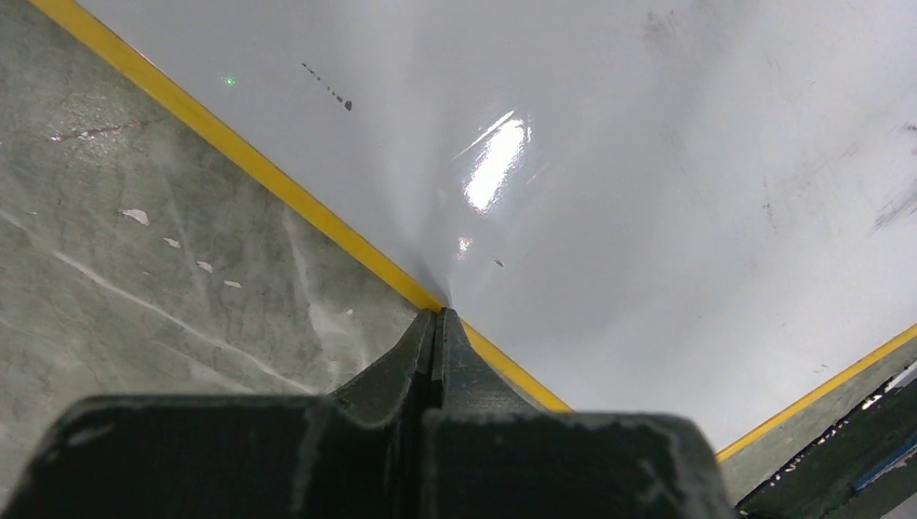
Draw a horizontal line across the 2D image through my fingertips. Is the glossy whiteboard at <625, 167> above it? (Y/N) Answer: Y
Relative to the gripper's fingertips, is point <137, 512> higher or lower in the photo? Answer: lower
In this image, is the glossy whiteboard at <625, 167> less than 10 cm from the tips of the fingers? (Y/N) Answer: Y
